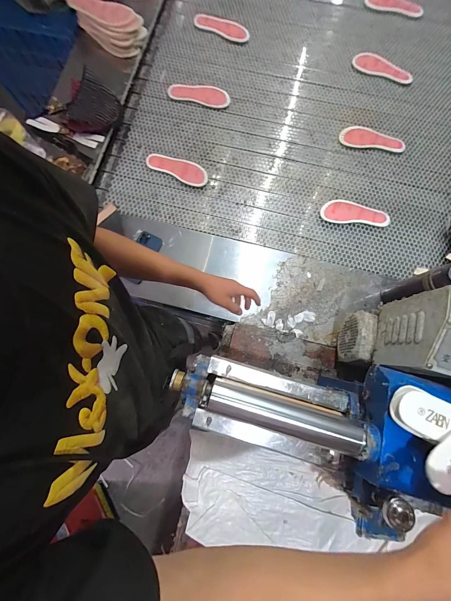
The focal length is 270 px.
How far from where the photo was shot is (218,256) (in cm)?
84.2

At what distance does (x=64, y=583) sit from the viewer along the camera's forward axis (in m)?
0.212

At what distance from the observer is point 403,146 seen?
0.899 metres

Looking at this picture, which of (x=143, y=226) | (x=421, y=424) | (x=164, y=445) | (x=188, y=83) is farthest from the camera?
(x=164, y=445)

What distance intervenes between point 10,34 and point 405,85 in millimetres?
1499

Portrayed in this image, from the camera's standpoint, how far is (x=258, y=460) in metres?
0.702

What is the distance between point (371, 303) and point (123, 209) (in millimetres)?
843

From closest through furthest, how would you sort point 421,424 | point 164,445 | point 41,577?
point 41,577 → point 421,424 → point 164,445

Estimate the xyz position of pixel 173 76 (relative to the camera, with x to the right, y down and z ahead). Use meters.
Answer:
(-0.191, -0.827, 0.986)

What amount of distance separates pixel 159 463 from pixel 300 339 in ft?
3.789

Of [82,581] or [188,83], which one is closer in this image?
[82,581]

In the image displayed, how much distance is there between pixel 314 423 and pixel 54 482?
35.2 centimetres

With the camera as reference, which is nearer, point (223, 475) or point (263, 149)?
point (223, 475)

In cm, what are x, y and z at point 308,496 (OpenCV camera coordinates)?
(21.2, 50.5, 68.7)

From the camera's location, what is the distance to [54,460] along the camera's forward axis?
219 mm

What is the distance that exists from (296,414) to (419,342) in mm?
255

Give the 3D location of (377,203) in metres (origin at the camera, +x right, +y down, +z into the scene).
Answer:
(0.504, -0.324, 0.886)

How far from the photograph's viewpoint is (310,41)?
0.940 metres

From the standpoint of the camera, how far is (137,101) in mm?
960

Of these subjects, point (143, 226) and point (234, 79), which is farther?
point (234, 79)

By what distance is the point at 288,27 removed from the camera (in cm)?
97.2

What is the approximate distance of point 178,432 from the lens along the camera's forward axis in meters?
1.449

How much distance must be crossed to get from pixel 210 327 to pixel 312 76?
1156 mm
